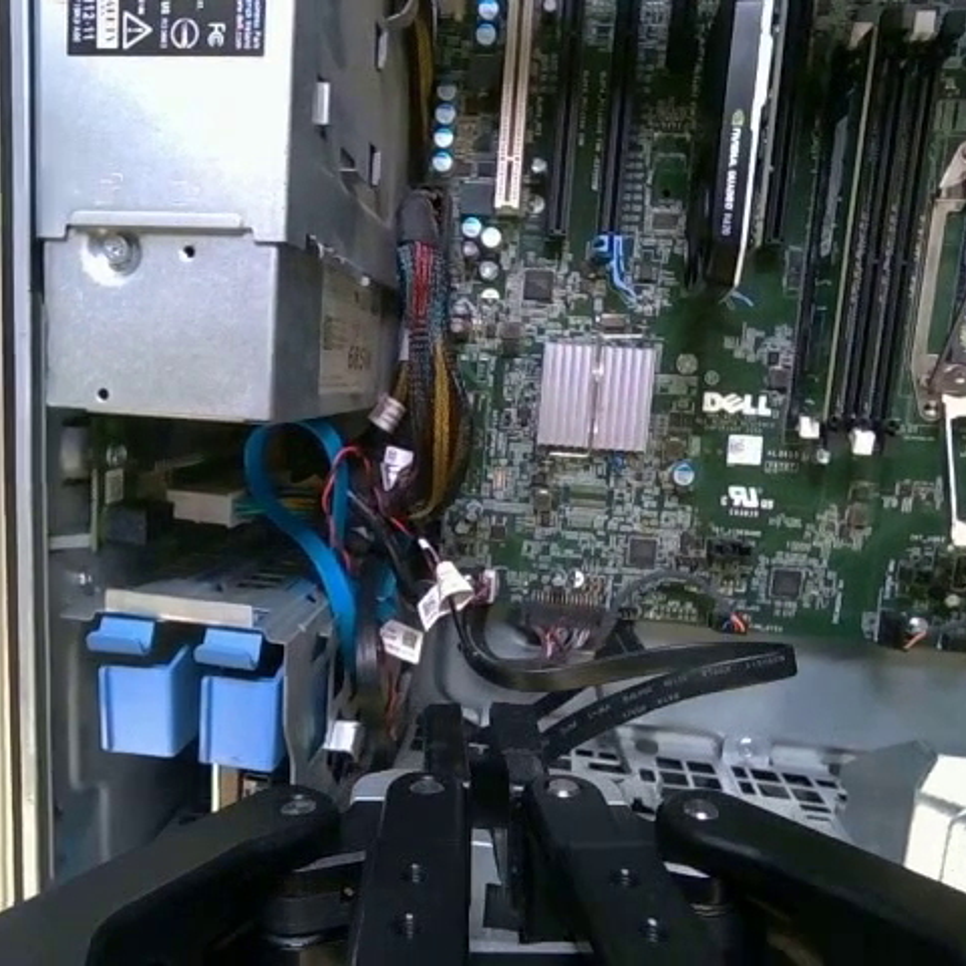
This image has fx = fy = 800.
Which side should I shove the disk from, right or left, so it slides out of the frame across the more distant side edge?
Left
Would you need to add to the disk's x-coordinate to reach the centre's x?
Yes
